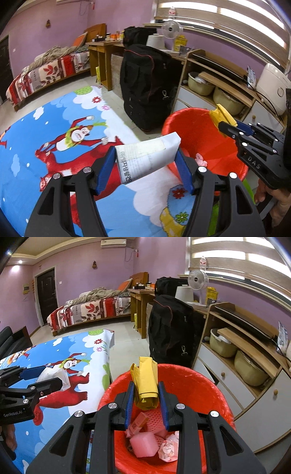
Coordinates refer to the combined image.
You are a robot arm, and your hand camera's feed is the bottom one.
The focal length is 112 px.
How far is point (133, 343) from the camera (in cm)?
161.6
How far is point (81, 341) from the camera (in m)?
0.438
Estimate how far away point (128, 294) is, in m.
2.270
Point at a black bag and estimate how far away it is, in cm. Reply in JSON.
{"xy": [169, 330], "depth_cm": 70.1}
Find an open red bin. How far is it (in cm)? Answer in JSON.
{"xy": [200, 388], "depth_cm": 24.8}
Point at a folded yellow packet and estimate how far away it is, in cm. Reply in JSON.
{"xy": [146, 380], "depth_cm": 11.0}
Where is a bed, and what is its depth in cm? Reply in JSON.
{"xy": [87, 313], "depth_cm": 190.0}
